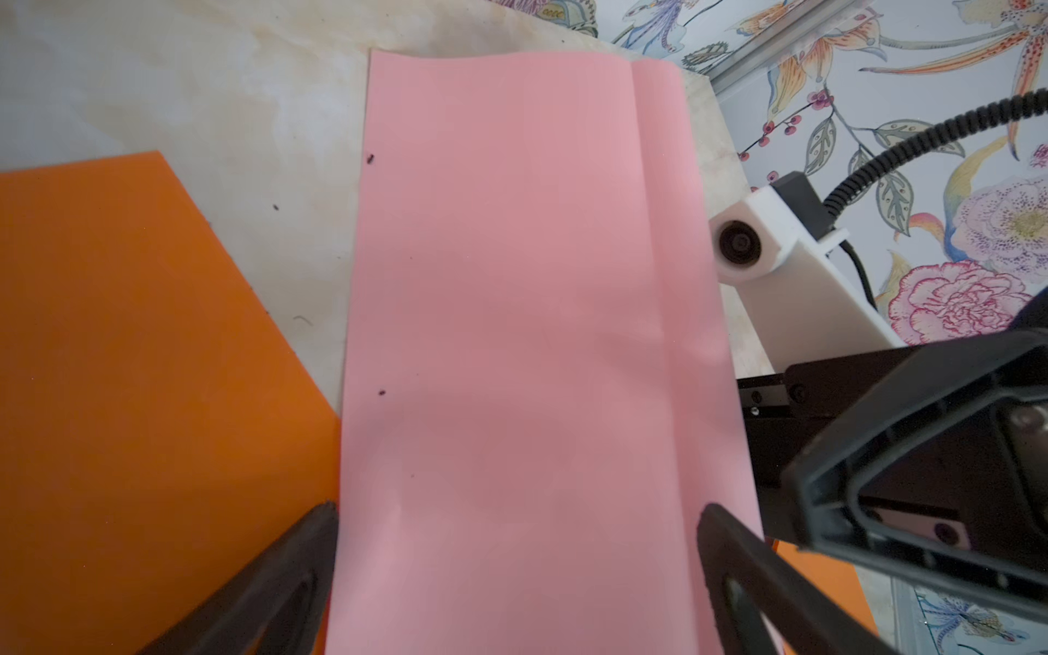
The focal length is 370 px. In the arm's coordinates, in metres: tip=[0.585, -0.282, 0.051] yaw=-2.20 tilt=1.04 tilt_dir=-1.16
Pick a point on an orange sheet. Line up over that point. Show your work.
Orange sheet: at (169, 442)
Where the gripper would land: (455, 517)
Gap right in the picture ≈ -0.073 m
Gap up in the picture ≈ 0.019 m
Picture right, in the arm's axes = (cos(yaw), sin(yaw)) = (cos(-2.20), sin(-2.20)) = (-0.589, -0.808)
Picture up, in the arm's axes = (-sin(yaw), cos(yaw)) = (0.808, -0.589)
Move = gap right × picture right + gap up × picture up = -0.073 × (-0.589, -0.808) + 0.019 × (0.808, -0.589) = (0.058, 0.048) m
New position = tip + move = (0.585, -0.282) + (0.058, 0.048) = (0.643, -0.234) m
Length of the move = √(0.058² + 0.048²) = 0.075 m
Lined up already (within 0.02 m)? 0.075 ≥ 0.02, so no
